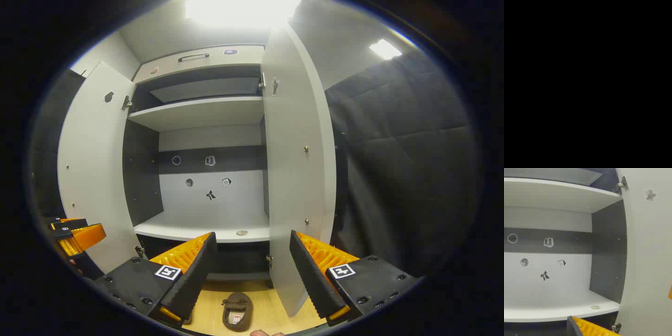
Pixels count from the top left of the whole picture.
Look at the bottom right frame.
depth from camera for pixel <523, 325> It's about 53.2 centimetres away.
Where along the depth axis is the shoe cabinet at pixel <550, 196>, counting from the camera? The camera is 51.5 centimetres from the shoe cabinet at pixel <550, 196>.
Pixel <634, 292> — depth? About 46.9 centimetres.
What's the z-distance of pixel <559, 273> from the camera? The camera is 66.6 centimetres from pixel <559, 273>.
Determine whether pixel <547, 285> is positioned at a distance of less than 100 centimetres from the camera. Yes
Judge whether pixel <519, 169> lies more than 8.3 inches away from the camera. Yes
